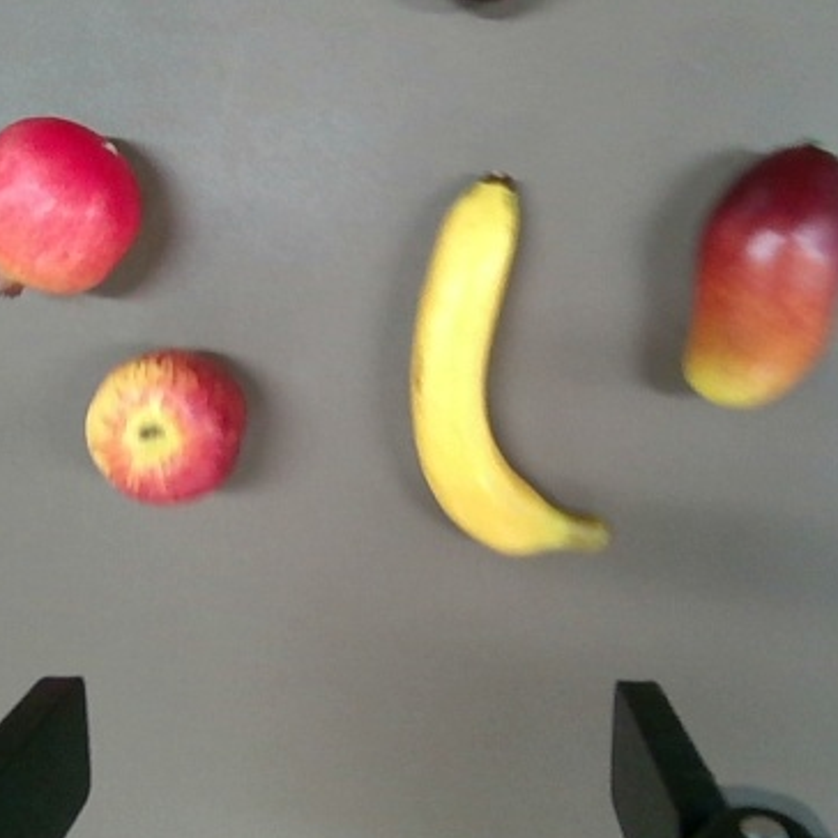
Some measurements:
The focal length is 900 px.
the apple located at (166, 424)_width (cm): 7.2
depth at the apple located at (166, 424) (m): 0.406
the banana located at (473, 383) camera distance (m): 0.422
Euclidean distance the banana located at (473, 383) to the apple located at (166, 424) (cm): 14.2
